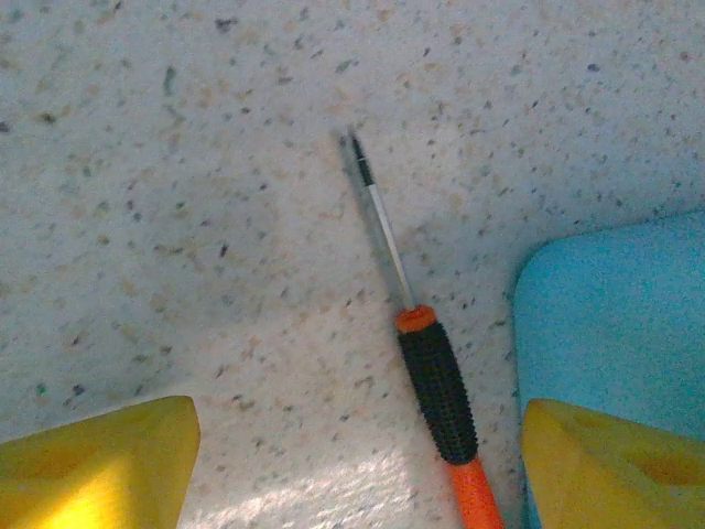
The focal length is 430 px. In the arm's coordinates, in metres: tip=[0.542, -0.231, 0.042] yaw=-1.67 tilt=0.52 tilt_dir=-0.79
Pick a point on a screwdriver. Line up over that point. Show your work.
Screwdriver: at (430, 358)
Going straight down, the gripper lands at: (327, 383)
Error right in the image ≈ 0.026 m
Error up in the image ≈ 0.007 m
Image right, in the arm's axes = (cos(yaw), sin(yaw)) = (cos(-1.67), sin(-1.67)) = (-0.099, -0.995)
Image up, in the arm's axes = (-sin(yaw), cos(yaw)) = (0.995, -0.099)
Move = error right × image right + error up × image up = 0.026 × (-0.099, -0.995) + 0.007 × (0.995, -0.099) = (0.004, -0.027) m
Goal = tip + move = (0.542, -0.231) + (0.004, -0.027) = (0.546, -0.258) m
Distance to move = √(0.004² + (-0.027)²) = 0.027 m
Lined up before moving (within 0.02 m)? 0.027 ≥ 0.02, so no
